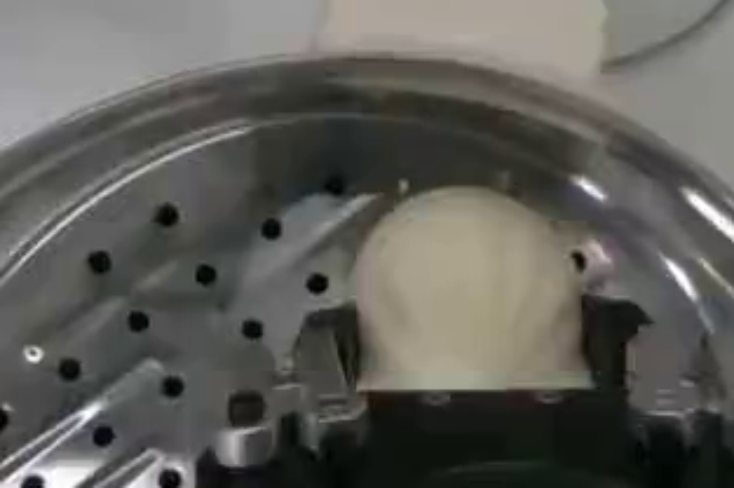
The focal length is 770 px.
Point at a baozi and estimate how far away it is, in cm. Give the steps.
Position in the image: (463, 289)
Endpoints: (352, 292), (584, 284)
Size in pixels = sqrt((584 - 352)**2 + (292 - 284)**2) = 232 px
True size ~ 6.0 cm
Distance from the camera = focal length * true size / size in pixels = 770 * 6.0 / 232 = 19.9 cm
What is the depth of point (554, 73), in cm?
20.5
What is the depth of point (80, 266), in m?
0.237
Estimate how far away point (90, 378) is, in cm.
23.5
